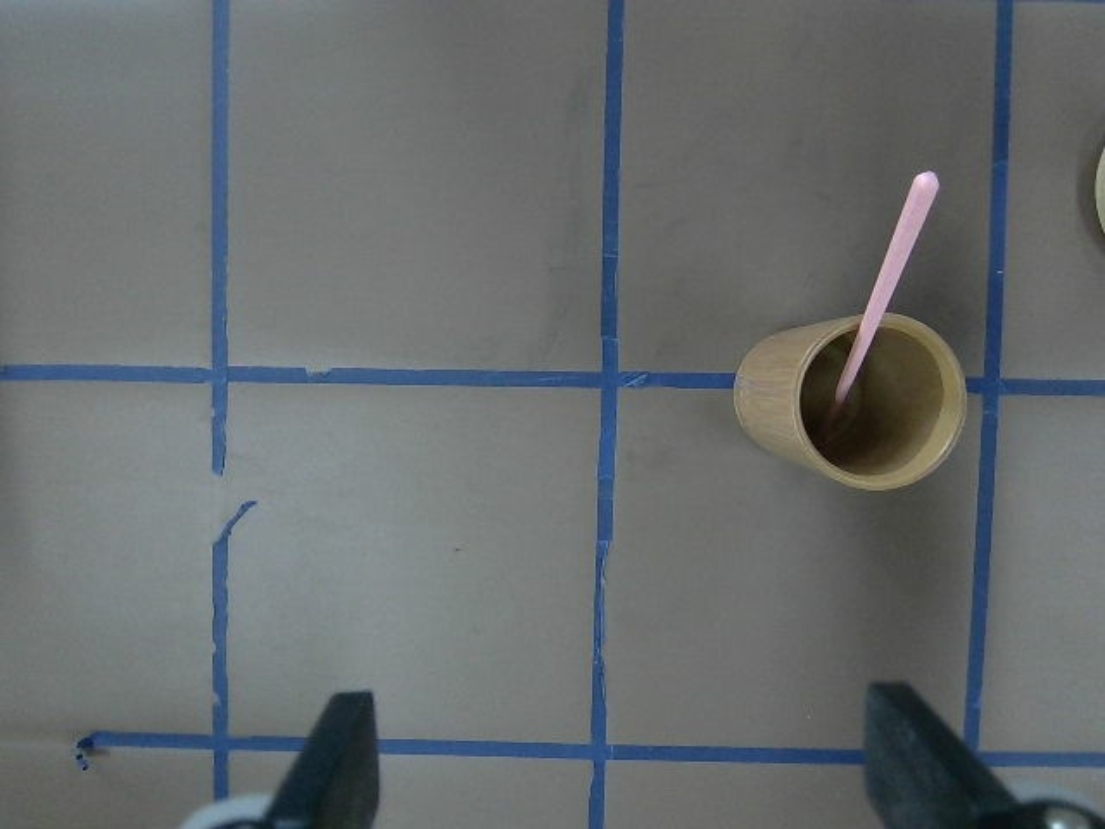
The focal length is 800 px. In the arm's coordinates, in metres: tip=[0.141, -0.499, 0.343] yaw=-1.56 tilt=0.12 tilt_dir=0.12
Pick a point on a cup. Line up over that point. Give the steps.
Cup: at (895, 430)
Spot straight below the gripper: (585, 508)
Offset right in the picture ~ 0.164 m
Offset up in the picture ~ 0.047 m
Picture right, in the arm's axes = (cos(yaw), sin(yaw)) = (cos(-1.56), sin(-1.56)) = (0.011, -1.000)
Picture up, in the arm's axes = (-sin(yaw), cos(yaw)) = (1.000, 0.011)
Move = offset right * picture right + offset up * picture up = 0.164 * (0.011, -1.000) + 0.047 * (1.000, 0.011) = (0.049, -0.163) m
Goal = tip + move = (0.141, -0.499) + (0.049, -0.163) = (0.190, -0.662) m
Distance to move = sqrt(0.049**2 + (-0.163)**2) = 0.170 m
Lined up before the move (within 0.02 m)? 0.170 >= 0.02, so no
